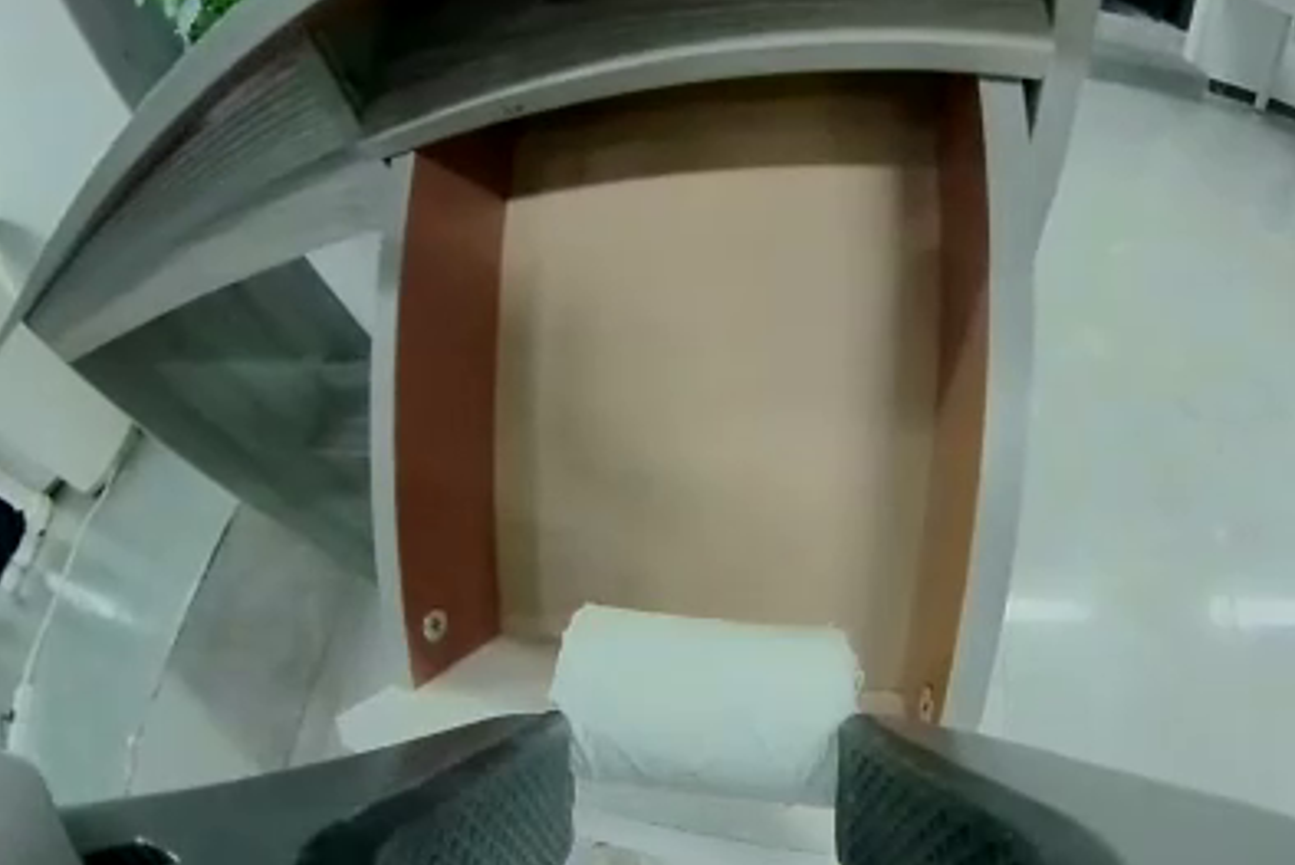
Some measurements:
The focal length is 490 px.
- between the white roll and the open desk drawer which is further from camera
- The open desk drawer, I'd say.
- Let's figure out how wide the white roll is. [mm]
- I'd estimate 30 millimeters.
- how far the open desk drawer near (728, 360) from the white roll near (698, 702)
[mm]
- Estimated: 120 millimeters.
